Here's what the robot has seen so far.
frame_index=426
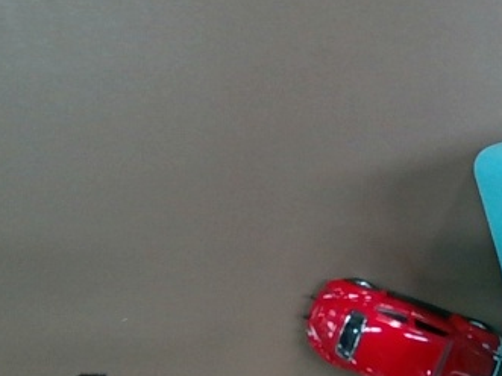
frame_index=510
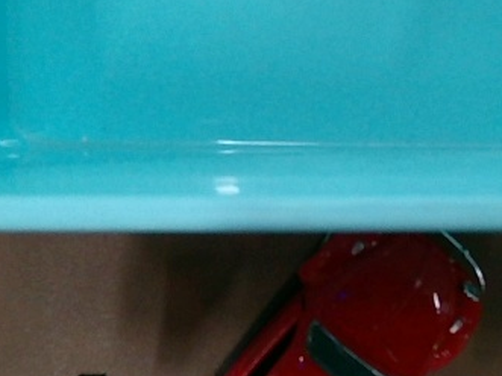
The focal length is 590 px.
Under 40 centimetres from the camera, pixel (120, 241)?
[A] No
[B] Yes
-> [B] Yes
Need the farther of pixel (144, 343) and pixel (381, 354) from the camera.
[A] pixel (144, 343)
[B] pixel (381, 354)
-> [A] pixel (144, 343)
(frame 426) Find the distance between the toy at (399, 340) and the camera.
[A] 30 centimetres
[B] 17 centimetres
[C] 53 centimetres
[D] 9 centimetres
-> [A] 30 centimetres
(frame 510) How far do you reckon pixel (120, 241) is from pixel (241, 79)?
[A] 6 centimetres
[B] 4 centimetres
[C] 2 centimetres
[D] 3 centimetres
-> [A] 6 centimetres
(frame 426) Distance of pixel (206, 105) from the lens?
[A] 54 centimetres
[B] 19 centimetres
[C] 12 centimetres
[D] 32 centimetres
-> [D] 32 centimetres
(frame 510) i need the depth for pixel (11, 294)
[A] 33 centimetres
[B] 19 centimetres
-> [B] 19 centimetres
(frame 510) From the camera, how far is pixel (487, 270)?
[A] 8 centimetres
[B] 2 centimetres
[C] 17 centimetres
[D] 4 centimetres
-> [C] 17 centimetres
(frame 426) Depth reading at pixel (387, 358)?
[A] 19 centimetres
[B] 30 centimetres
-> [B] 30 centimetres
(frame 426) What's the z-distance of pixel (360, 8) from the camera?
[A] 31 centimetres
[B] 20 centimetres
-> [A] 31 centimetres
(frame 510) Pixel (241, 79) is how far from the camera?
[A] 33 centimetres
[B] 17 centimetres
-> [B] 17 centimetres
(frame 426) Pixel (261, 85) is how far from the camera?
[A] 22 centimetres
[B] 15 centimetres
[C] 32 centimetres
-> [C] 32 centimetres
